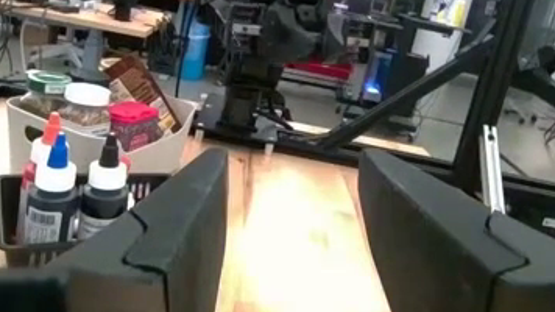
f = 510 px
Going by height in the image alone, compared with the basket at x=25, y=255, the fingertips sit higher.
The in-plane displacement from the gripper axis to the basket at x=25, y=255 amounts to 16.5 cm left and 17.0 cm down.
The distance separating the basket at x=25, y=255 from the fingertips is 30.2 cm.
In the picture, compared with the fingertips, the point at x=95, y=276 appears lower.
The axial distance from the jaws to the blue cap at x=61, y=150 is 22.9 cm.
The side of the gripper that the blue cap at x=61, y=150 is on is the left.
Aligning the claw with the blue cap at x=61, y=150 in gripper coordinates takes 14.7 cm left and 11.1 cm down.
